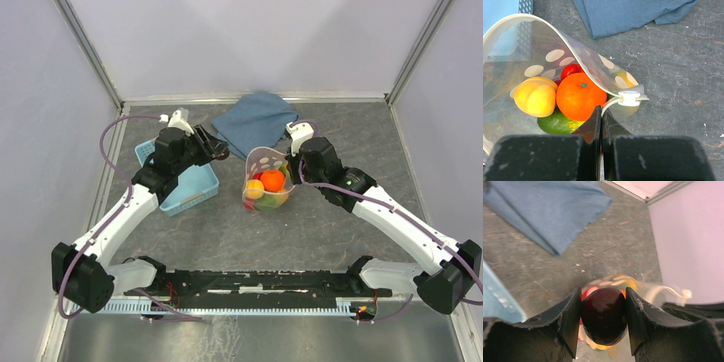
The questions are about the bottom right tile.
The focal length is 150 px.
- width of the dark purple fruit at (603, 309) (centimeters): 3.8
